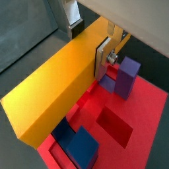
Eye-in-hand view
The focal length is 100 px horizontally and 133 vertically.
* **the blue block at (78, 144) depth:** 128 millimetres.
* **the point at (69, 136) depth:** 198 millimetres.
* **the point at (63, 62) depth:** 109 millimetres.
